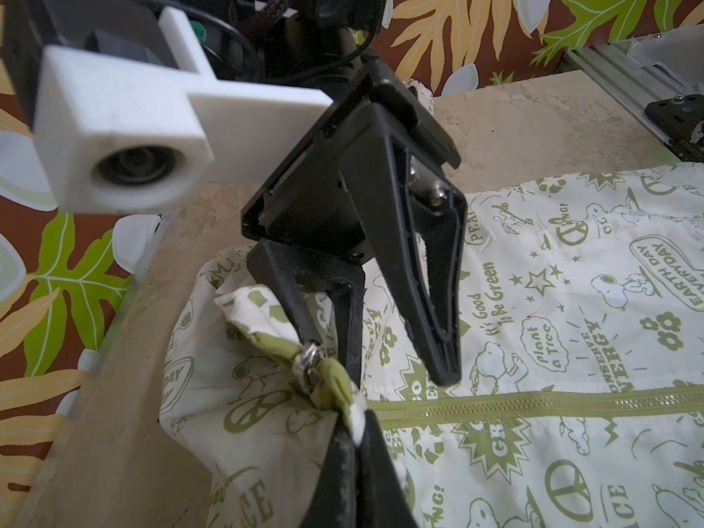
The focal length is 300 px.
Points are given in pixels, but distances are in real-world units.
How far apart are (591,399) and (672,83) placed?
510mm

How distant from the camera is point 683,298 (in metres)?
0.262

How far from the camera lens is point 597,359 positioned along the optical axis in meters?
0.247

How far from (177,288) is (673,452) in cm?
49.3

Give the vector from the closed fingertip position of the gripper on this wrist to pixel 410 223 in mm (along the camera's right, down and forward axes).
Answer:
(18, -62, 2)

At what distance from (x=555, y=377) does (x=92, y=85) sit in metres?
0.314

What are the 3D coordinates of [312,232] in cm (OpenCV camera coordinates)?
(-1.9, -1.5, 14.6)

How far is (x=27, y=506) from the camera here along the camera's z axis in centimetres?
28.5

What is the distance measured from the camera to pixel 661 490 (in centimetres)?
19.6

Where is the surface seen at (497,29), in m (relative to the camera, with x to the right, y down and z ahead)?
(0.258, -0.389, 0.517)

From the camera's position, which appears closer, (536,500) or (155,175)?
(155,175)

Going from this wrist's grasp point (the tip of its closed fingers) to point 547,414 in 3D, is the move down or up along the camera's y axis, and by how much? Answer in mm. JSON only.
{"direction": "down", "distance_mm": 61}

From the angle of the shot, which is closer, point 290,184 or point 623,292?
point 290,184

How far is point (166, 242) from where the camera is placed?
1.445ft

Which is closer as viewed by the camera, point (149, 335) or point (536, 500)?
point (536, 500)

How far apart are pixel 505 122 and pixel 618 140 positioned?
146 mm

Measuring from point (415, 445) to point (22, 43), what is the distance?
275 mm

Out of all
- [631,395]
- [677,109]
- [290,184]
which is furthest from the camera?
[677,109]

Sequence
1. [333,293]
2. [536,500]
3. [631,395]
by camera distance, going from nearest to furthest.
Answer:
[333,293] < [536,500] < [631,395]

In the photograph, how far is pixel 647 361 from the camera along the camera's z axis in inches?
9.45

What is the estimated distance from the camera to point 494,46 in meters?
0.538

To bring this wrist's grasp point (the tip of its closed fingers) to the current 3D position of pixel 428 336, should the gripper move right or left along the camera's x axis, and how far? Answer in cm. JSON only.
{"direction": "right", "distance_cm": 2.3}

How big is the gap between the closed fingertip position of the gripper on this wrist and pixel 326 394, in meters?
0.013

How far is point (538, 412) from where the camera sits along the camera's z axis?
0.768ft

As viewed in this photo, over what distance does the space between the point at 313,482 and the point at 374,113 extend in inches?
4.52

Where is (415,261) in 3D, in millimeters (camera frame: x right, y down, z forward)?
(21, -1, 96)

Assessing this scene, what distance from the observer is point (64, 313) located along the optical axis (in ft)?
1.133
